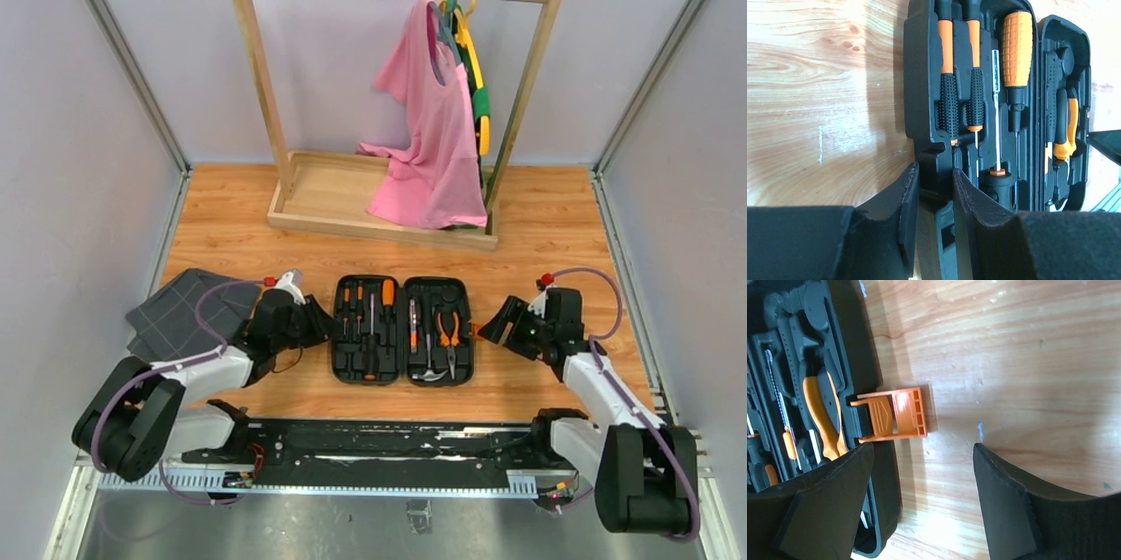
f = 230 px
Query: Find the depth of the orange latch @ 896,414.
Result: Approx. 17.1 centimetres.
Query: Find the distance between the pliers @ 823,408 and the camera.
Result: Approx. 19.1 centimetres.
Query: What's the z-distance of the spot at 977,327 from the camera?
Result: Approx. 13.1 centimetres.
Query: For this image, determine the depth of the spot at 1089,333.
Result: Approx. 10.4 centimetres.
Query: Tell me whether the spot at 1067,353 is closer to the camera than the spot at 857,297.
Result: Yes.
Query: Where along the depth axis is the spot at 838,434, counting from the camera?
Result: Approx. 18.9 centimetres.
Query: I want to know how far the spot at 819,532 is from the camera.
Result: Approx. 8.0 centimetres.
